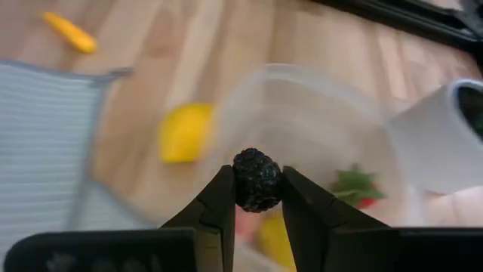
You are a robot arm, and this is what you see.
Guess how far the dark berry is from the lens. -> 9.8 centimetres.
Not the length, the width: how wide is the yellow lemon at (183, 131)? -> 3.6 centimetres.
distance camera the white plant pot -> 22.3 centimetres.
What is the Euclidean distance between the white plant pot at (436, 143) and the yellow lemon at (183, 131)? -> 22.5 centimetres.
